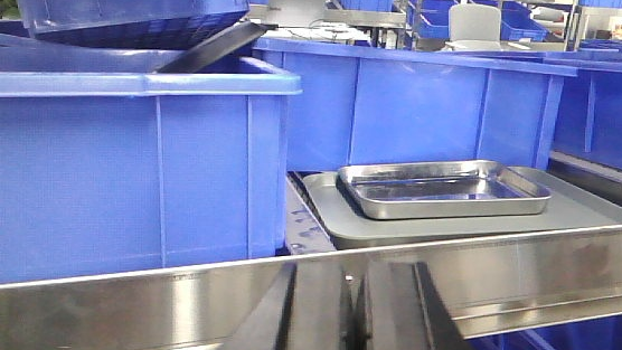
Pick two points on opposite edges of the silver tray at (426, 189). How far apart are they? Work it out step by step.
True size: about 24.1 cm
Opposite edges: (349, 192), (543, 185)
Apparent size = sqrt((543 - 349)^2 + (192 - 185)^2) = 194 px
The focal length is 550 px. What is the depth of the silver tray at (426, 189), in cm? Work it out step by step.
Distance = focal length * true size / apparent size = 550 * 24.1 / 194 = 68.3 cm
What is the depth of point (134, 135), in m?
0.412
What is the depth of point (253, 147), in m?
0.455
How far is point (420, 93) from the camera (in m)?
0.786
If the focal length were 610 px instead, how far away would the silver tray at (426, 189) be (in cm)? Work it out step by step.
Distance = focal length * true size / apparent size = 610 * 24.1 / 194 = 75.8 cm
